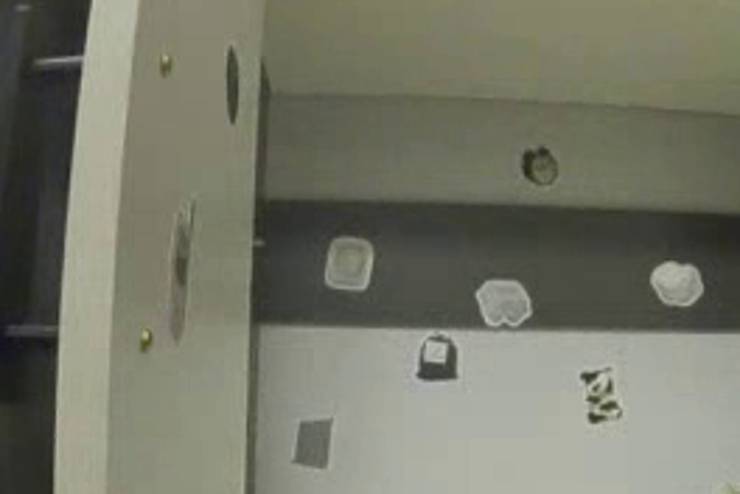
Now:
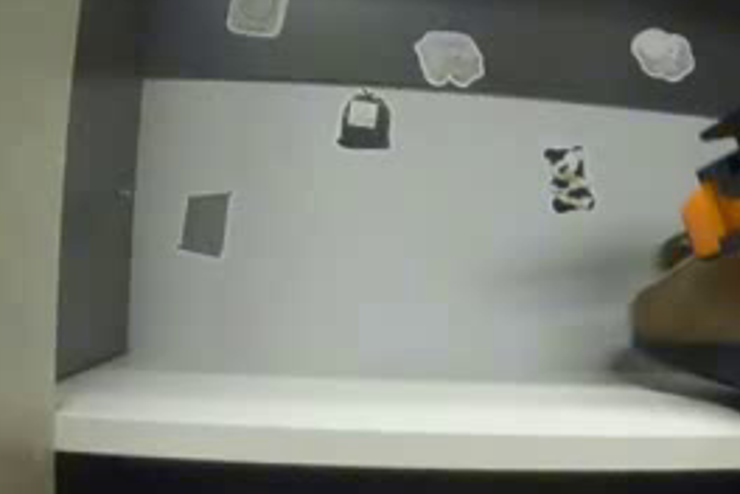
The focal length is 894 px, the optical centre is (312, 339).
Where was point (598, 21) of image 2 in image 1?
[624, 257]
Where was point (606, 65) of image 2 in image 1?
[631, 297]
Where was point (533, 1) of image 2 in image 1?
[571, 244]
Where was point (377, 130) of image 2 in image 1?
[446, 364]
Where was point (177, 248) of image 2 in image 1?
[292, 463]
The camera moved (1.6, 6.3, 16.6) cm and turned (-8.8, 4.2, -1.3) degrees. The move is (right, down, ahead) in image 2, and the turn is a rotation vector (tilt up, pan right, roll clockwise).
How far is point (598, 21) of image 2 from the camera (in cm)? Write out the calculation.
In image 1: (624, 257)
Lens distortion: too large to triangulate
Depth ≈ 55.7 cm
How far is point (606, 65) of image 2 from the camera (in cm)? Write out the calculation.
In image 1: (631, 297)
Lens distortion: too large to triangulate
Depth ≈ 56.1 cm
